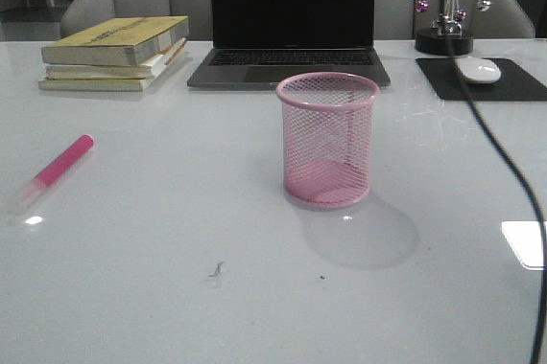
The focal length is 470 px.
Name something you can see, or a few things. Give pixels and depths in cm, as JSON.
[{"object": "pink highlighter pen", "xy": [60, 164], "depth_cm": 46.2}, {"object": "middle cream book", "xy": [149, 67], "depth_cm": 69.7}, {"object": "dark grey laptop", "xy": [282, 4], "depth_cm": 87.1}]
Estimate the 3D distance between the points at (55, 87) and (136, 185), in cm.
34.2
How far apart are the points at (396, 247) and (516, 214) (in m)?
0.12
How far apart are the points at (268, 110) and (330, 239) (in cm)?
28.6
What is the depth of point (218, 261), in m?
0.35
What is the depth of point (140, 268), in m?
0.35
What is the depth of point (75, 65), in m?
0.70
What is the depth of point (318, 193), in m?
0.41
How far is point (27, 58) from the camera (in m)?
0.85
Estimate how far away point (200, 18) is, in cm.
122.4
